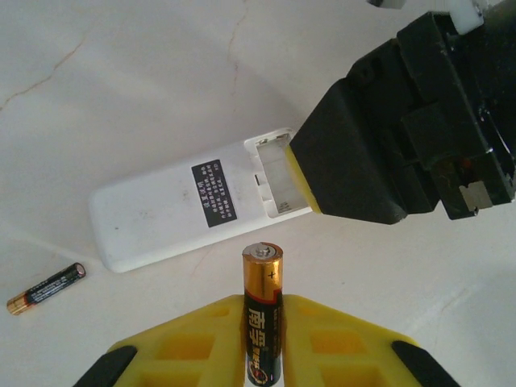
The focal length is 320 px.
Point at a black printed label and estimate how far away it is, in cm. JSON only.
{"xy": [208, 175], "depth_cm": 18.5}
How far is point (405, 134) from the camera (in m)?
0.115
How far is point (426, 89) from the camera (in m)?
0.093
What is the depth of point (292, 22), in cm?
22.3
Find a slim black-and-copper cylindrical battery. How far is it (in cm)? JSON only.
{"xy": [70, 274], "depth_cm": 18.3}
